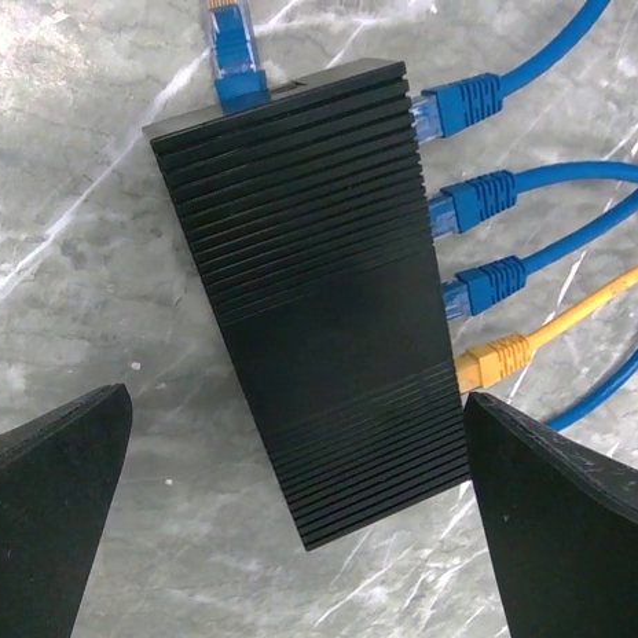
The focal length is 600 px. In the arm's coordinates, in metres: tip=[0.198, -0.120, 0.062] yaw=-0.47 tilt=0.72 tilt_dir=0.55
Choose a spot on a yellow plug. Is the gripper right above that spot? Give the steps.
Yellow plug: at (492, 360)
Going straight down, the gripper lands at: (264, 373)
Offset right in the picture: about 0.082 m
Offset up in the picture: about -0.008 m, ignoring height (the point only appears above the landing spot because of the viewpoint)
Picture right, in the arm's axes = (cos(yaw), sin(yaw)) = (cos(-0.47), sin(-0.47)) = (0.892, -0.453)
Picture up, in the arm's axes = (-sin(yaw), cos(yaw)) = (0.453, 0.892)
Move = offset right * picture right + offset up * picture up = 0.082 * (0.892, -0.453) + (-0.008) * (0.453, 0.892) = (0.070, -0.044) m
Target = tip + move = (0.198, -0.120) + (0.070, -0.044) = (0.268, -0.164) m
Length of the move = sqrt(0.070^2 + (-0.044)^2) = 0.083 m
Lined up (within 0.02 m)? 0.083 >= 0.02, so no
